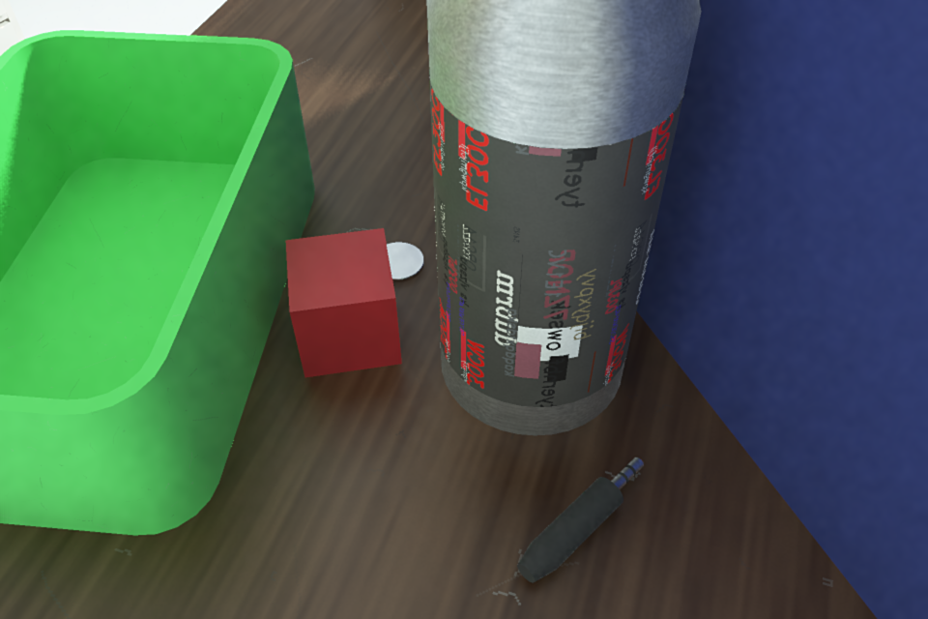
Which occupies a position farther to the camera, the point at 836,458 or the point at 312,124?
the point at 312,124

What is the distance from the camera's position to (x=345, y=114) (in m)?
0.374

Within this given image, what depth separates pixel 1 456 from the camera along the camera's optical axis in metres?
0.211

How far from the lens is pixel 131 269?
0.305 meters

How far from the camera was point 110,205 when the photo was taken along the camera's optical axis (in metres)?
0.328

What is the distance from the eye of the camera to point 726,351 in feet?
0.815

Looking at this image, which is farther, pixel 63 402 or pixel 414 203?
pixel 414 203

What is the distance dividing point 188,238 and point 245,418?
8.7 centimetres

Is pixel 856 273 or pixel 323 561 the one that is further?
pixel 323 561

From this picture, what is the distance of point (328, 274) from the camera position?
0.858 feet

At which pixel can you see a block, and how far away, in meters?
[342,302], 0.254 meters

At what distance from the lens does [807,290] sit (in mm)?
206

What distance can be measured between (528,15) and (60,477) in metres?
0.163

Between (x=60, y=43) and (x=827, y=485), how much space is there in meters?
0.298

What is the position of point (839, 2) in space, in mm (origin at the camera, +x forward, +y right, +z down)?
(170, 76, -62)

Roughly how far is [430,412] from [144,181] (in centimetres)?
16.3

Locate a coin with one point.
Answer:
(404, 261)

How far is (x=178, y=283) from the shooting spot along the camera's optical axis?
0.299 meters

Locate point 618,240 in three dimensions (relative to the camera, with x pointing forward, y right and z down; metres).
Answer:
(0.204, 0.038, -0.017)
